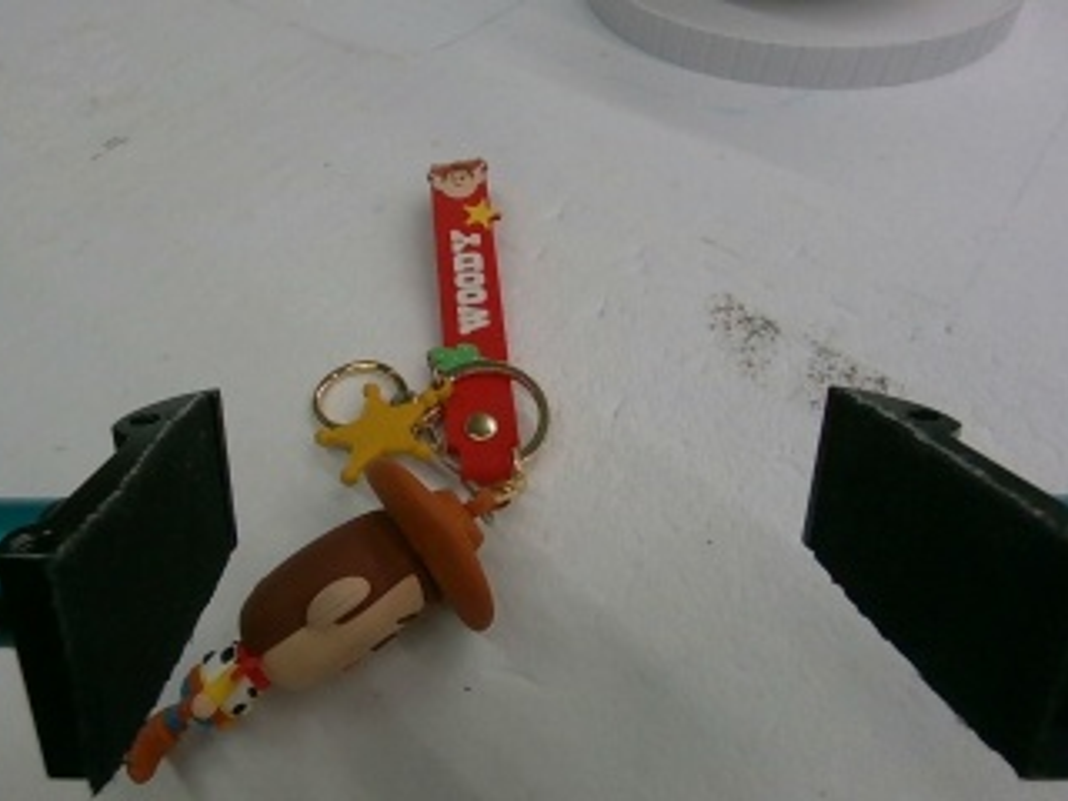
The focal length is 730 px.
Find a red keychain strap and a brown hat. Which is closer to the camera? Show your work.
Red keychain strap: pixel (482, 412), depth ≈ 16.8 cm
Brown hat: pixel (432, 515), depth ≈ 12.4 cm
Depths: 12.4 < 16.8
Answer: brown hat
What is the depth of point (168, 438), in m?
0.09
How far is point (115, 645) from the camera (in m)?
0.07
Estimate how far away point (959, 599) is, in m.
0.07
